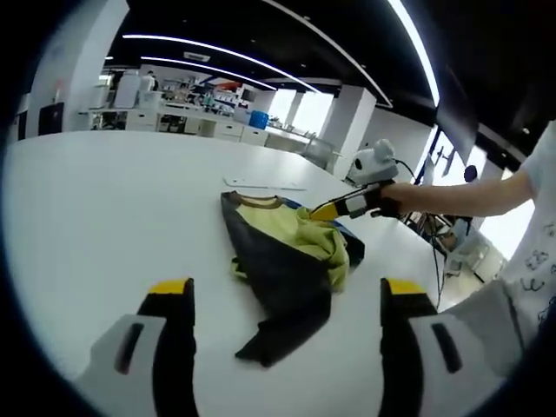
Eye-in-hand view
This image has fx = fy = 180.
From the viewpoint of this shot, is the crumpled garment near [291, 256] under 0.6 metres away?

yes

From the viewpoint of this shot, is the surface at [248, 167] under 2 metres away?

yes

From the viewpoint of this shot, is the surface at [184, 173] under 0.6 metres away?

yes

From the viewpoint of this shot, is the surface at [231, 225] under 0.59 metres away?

yes

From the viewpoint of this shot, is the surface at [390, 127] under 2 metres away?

no

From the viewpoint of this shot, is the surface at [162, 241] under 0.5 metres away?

yes

